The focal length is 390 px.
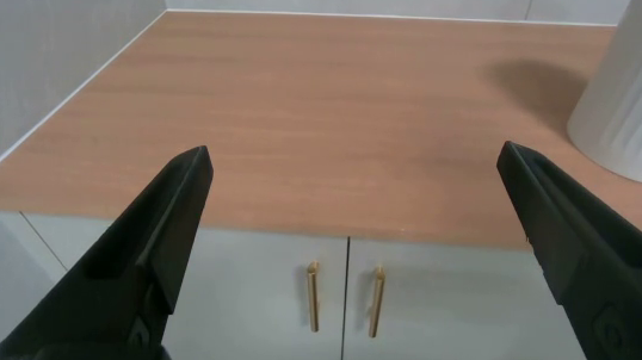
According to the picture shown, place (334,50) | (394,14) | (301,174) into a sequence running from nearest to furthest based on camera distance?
(301,174), (334,50), (394,14)

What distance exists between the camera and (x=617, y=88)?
0.42 m

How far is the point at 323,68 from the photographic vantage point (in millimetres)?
621

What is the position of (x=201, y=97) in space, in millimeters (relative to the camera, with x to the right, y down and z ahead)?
(-173, -120, 562)

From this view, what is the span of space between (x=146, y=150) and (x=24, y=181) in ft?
0.44

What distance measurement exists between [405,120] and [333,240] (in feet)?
0.69

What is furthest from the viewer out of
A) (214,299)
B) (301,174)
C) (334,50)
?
(334,50)

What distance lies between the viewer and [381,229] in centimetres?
38.1

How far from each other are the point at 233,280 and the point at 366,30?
1.685 ft

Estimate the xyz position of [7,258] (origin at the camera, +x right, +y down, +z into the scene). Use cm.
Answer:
(-39.6, 9.9, 49.6)

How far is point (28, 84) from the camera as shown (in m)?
0.51

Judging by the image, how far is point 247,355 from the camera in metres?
0.70

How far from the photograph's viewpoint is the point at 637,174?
42.7 cm

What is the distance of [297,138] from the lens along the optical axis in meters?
0.48

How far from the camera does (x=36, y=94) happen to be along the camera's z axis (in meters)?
0.52

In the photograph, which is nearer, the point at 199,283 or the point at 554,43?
the point at 199,283

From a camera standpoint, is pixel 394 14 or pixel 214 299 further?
pixel 394 14

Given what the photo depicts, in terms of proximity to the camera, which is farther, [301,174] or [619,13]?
[619,13]

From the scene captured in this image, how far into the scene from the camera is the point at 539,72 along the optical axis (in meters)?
0.61

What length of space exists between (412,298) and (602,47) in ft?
1.91

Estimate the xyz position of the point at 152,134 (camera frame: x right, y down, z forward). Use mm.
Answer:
(-216, -59, 500)

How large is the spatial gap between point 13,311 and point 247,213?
375 millimetres

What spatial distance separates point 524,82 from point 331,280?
418 millimetres
